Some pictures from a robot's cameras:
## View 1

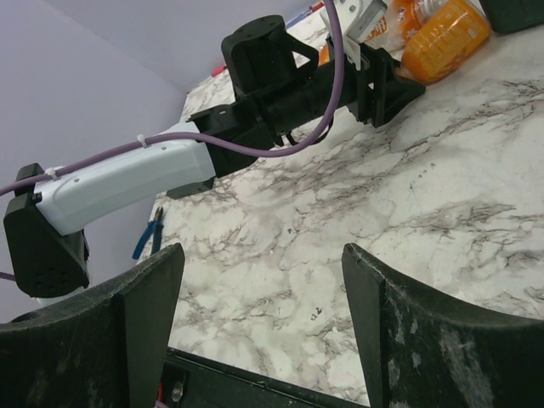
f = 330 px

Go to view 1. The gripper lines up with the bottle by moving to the right.
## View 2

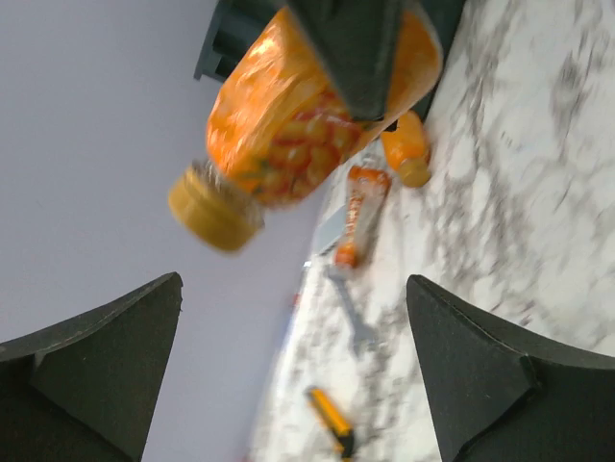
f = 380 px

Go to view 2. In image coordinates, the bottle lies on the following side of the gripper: right.
